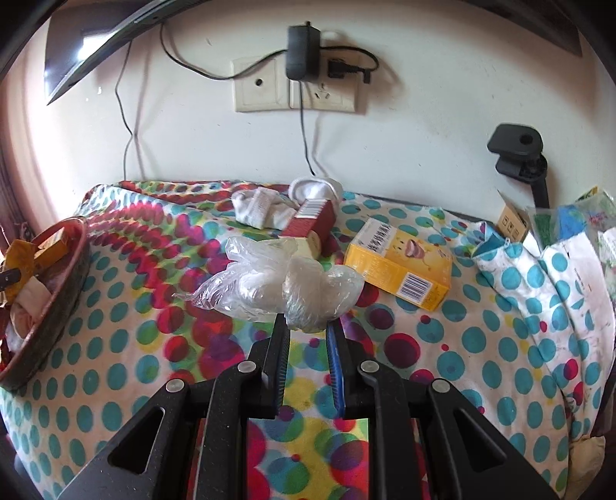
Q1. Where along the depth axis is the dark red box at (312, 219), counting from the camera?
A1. about 8.4 inches

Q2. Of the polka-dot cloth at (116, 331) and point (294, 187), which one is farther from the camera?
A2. point (294, 187)

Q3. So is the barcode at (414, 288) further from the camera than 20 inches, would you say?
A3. nope

